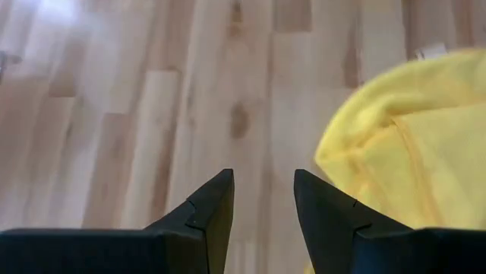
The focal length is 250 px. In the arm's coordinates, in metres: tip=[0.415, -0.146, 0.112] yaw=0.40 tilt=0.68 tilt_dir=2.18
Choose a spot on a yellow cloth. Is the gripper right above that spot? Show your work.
Yellow cloth: at (411, 152)
Going straight down, the gripper lands at: (278, 200)
Gap right in the image ≈ 0.099 m
Gap up in the image ≈ 0.029 m
Image right, in the arm's axes = (cos(yaw), sin(yaw)) = (cos(0.40), sin(0.40)) = (0.921, 0.389)
Image up, in the arm's axes = (-sin(yaw), cos(yaw)) = (-0.389, 0.921)
Move = gap right × image right + gap up × image up = 0.099 × (0.921, 0.389) + 0.029 × (-0.389, 0.921) = (0.080, 0.065) m
Goal = tip + move = (0.415, -0.146) + (0.080, 0.065) = (0.495, -0.081) m
Distance to move = √(0.080² + 0.065²) = 0.103 m
Lined up (within 0.02 m)? 0.103 ≥ 0.02, so no
